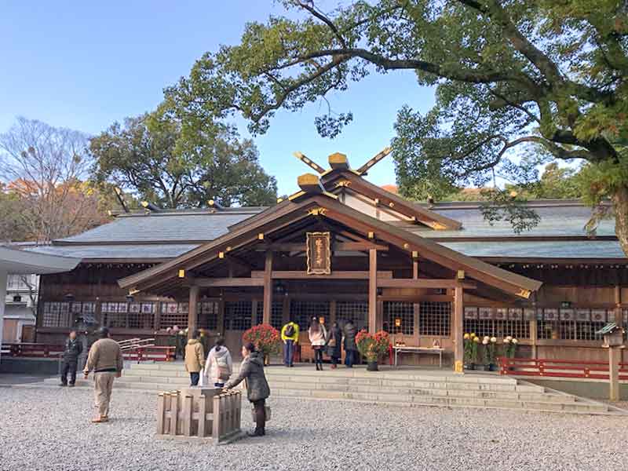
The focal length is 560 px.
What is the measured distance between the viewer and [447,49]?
11.2 m

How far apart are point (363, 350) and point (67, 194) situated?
2580cm

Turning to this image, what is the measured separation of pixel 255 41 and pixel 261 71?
2.02ft

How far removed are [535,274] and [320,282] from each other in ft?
20.4

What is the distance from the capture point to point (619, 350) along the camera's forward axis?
14852 mm

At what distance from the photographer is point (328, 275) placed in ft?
46.4

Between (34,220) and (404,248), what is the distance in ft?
83.6

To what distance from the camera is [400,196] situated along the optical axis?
19.9 metres

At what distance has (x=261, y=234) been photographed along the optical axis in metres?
14.2

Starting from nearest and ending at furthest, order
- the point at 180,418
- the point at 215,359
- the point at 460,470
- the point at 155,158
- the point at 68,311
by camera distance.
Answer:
the point at 460,470
the point at 180,418
the point at 215,359
the point at 68,311
the point at 155,158

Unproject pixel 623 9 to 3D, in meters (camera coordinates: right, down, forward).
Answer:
(5.42, -3.95, 9.75)

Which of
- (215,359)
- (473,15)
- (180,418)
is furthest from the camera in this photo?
(473,15)

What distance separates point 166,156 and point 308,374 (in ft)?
91.3

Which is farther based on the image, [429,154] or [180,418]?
[429,154]

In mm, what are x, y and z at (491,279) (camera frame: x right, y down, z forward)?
(4106, 1024, 12859)

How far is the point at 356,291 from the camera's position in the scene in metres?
16.6

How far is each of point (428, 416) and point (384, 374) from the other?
2.74 meters

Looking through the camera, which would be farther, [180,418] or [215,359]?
[215,359]

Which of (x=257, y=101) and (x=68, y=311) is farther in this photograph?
(x=68, y=311)

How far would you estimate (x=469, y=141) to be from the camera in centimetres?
1367

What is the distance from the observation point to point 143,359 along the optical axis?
1727 cm

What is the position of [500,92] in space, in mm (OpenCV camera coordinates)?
(4178, -3210, 12477)

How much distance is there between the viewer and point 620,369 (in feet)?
47.2
